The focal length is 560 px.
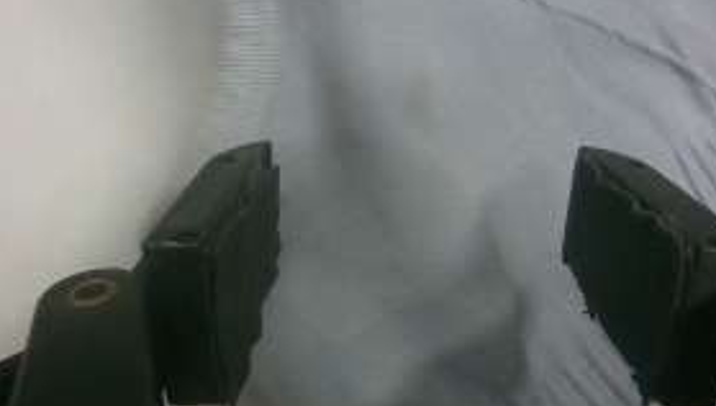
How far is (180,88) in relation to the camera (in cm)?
15.7

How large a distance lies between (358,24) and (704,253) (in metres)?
0.106

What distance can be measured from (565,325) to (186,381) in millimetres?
100

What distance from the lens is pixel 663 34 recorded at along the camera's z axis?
0.188 meters

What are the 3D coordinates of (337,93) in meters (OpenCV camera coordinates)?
(-0.005, -0.029, 0.148)

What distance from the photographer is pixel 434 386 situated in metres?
0.124

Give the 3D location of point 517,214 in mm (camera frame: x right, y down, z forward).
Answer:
(46, 3, 161)

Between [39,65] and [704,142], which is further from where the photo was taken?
[704,142]

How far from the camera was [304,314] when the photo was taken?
0.414 feet

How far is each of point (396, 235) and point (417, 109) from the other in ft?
0.127

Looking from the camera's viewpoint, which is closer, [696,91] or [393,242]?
[393,242]

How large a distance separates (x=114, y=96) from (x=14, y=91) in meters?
0.026

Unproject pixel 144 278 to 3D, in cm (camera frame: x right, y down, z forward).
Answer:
(-2.8, 1.0, 7.4)

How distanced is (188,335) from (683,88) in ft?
0.603

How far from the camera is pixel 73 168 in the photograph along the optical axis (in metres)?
0.143

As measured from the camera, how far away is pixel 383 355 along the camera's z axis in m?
0.126

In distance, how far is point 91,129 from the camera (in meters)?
0.148

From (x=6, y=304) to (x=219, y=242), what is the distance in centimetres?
8.1

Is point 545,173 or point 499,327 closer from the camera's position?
point 499,327

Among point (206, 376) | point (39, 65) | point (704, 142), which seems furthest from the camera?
point (704, 142)

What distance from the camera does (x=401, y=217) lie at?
0.475 feet

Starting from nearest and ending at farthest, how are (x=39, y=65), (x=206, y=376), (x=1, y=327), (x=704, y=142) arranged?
(x=206, y=376) < (x=1, y=327) < (x=39, y=65) < (x=704, y=142)

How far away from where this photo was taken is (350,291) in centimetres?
13.3
